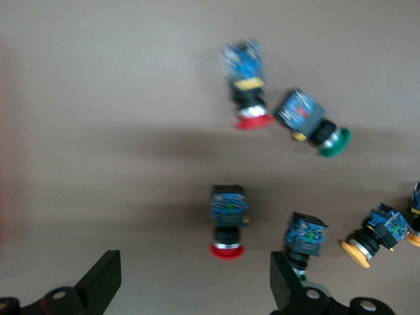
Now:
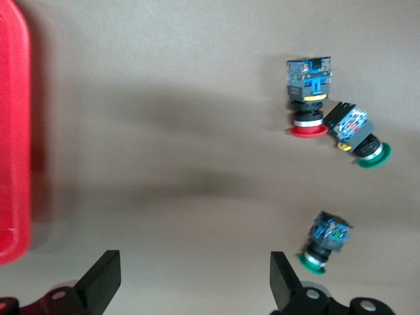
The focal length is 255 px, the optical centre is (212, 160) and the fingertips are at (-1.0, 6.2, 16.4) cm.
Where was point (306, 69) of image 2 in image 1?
[232, 54]
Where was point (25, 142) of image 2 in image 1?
out of view
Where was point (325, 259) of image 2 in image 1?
[303, 265]
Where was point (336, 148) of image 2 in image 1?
[293, 139]
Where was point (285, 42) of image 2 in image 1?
[216, 34]
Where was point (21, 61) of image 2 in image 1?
out of view
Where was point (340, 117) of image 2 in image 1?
[287, 104]
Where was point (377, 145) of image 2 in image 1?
[334, 131]
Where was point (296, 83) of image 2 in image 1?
[230, 72]
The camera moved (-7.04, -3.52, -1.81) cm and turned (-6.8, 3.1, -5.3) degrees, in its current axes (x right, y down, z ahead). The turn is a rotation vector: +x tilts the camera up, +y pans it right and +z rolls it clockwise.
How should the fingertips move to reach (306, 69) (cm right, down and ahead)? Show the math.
Match in image 1: (232, 54)
Lens distortion: small
Corrected for the turn = (232, 54) rotated by (6.8, -3.1, 5.3) degrees = (231, 19)
Disparity in x = 231 - 306 = -75 px
Pixels from centre = 231 - 212 = 19 px
Depth = (focal length * move right - pixels from centre * move ahead) / disparity = (255 * (-7.04) - 19 * (-1.81)) / (-75) = (-1795.2 - (-34.39)) / (-75) = -1760.81 / (-75) = 23.5 cm
Right of the camera = (x - centre x) * depth / focal length = (306 - 212) * 23.5 / 255 = 8.7 cm
Down from the camera = (y - centre y) * depth / focal length = (69 - 160) * 23.5 / 255 = -8.4 cm
From the fingertips = (right, down, depth) - fingertips = (8.7, -8.4, 23.5) - (-1.0, 6.2, 16.4) = (9.7, -14.6, 7.1) cm
Between the fingers? no
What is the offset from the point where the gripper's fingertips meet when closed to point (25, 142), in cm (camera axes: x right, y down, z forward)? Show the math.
Match in image 1: out of view, so can't triangulate
Depth by eye ≈ 22.2 cm
Right of the camera ≈ -16.5 cm
Down from the camera ≈ -1.6 cm
From the fingertips = (right, down, depth) - fingertips = (-16.5, -1.6, 22.2) - (-1.0, 6.2, 16.4) = (-15.5, -7.8, 5.8) cm
Between the fingers? no
